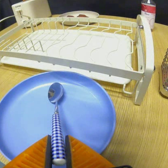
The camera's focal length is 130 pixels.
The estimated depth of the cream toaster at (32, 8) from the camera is 46.6 centimetres.
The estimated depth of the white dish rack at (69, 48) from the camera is 34.9 centimetres.
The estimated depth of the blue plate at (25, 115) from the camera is 20.0 centimetres.
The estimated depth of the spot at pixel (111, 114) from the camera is 18.6 centimetres.
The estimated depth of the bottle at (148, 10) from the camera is 37.7 centimetres.
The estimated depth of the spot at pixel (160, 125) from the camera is 17.9 centimetres.
